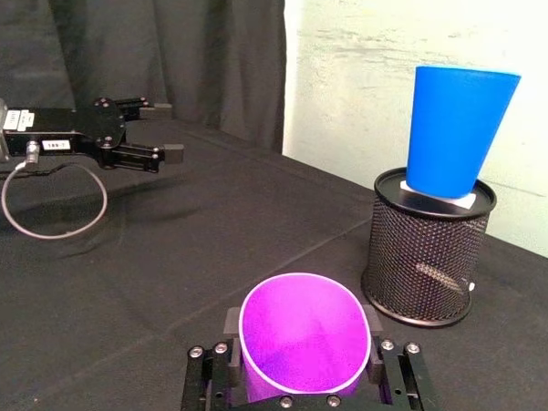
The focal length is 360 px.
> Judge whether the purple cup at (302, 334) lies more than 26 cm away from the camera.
no
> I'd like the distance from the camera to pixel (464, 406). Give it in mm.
The camera is 215 mm from pixel (464, 406).
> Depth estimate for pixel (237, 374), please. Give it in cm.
It's about 13.6 cm away.
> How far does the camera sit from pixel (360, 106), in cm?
81.8 cm from the camera.
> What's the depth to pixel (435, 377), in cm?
I'd estimate 23.3 cm.
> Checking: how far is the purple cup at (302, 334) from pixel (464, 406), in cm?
Close to 12.5 cm.
